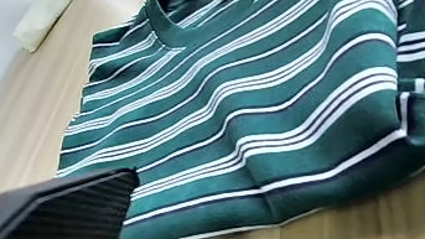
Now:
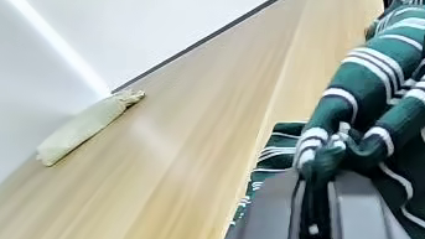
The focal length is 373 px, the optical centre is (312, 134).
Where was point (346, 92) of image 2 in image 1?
moved
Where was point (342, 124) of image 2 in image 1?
moved
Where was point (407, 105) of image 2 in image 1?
moved
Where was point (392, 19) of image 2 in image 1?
moved
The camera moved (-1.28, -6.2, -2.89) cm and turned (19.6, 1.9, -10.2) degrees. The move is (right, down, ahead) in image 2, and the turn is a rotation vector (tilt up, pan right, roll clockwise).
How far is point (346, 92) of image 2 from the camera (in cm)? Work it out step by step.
Same point in image 1: it moved, so can't triangulate
Estimated depth ≈ 10.3 cm
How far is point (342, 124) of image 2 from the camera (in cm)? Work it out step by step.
Same point in image 1: it moved, so can't triangulate
Estimated depth ≈ 10.0 cm
